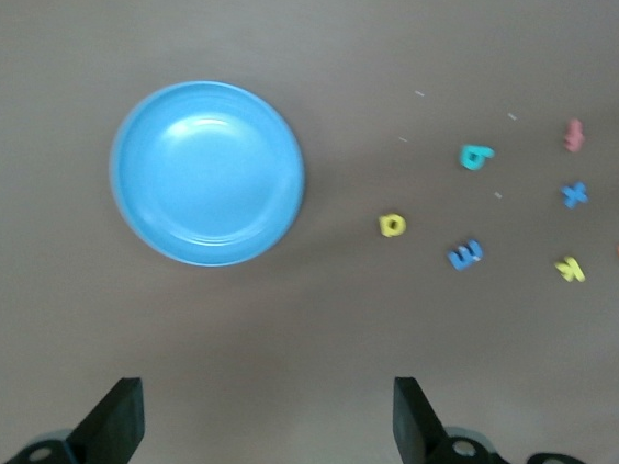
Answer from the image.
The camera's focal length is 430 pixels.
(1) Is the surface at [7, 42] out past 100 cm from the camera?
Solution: nope
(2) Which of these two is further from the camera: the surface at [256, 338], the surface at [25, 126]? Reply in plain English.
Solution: My answer is the surface at [256, 338].
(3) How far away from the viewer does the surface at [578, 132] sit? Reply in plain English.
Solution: It's roughly 47.6 cm from the lens.
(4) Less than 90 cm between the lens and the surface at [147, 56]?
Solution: yep
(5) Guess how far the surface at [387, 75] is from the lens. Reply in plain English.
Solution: Its depth is about 44.9 cm.
